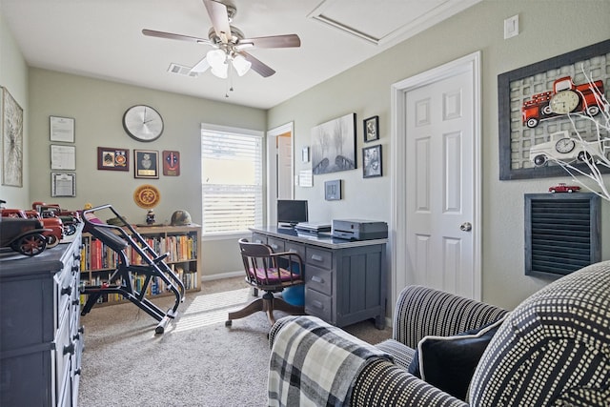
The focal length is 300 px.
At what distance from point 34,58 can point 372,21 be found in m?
3.30

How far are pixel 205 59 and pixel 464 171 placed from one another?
221cm

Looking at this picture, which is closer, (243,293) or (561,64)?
(561,64)

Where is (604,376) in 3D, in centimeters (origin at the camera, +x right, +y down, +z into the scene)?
(46, 27, 45)

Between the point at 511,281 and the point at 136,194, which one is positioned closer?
the point at 511,281

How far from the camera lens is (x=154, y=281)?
351cm

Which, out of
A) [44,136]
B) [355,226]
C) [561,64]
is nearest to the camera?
[561,64]

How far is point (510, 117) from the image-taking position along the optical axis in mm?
1913

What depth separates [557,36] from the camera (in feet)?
5.65

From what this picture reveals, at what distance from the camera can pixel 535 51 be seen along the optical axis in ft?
5.93

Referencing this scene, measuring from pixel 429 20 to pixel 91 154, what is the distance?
12.3 feet

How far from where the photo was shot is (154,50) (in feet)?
9.27

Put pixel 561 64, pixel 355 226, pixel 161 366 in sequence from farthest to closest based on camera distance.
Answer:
pixel 355 226 > pixel 161 366 > pixel 561 64

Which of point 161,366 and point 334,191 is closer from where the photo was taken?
point 161,366

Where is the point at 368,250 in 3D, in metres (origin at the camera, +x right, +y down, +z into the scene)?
(0.55, 0.41, 2.58)

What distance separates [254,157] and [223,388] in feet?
11.1

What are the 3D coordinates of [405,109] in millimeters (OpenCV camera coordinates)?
(911, -855, 2682)

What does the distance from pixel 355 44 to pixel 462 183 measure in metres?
1.56

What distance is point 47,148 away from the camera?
3.23 m

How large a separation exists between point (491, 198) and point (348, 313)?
1374 mm

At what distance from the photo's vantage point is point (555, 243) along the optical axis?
170 centimetres

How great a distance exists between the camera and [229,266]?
14.4ft

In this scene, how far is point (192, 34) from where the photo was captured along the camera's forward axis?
2.58 m
